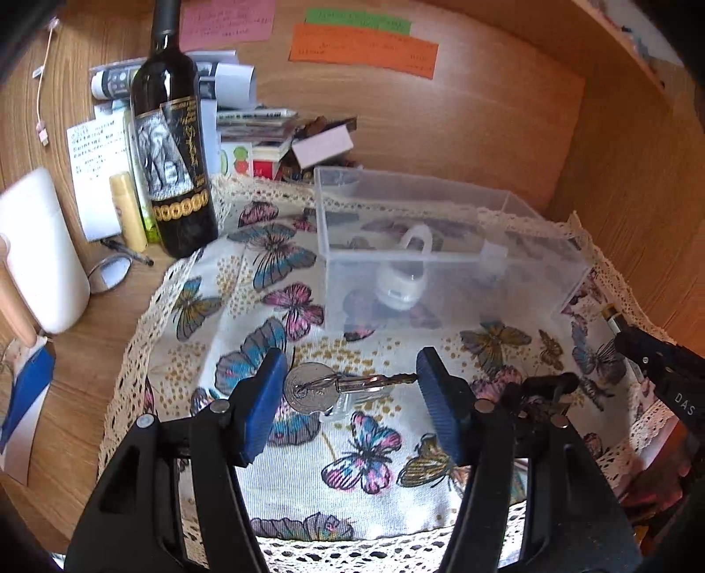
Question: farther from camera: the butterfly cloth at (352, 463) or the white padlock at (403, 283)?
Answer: The white padlock is farther.

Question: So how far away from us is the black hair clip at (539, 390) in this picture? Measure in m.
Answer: 0.159 m from the camera.

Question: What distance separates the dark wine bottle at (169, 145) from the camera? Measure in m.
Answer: The depth is 0.171 m.

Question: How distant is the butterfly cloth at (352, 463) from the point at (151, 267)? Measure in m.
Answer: Best guess: 0.271 m.

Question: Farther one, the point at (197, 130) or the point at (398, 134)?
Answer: My answer is the point at (398, 134).

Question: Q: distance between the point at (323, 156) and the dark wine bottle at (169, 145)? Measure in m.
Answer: 0.185 m or so.

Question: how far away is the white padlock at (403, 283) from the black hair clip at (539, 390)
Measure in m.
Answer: Straight line: 0.138 m.

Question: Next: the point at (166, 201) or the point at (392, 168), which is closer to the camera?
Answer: Pretty sure it's the point at (166, 201).

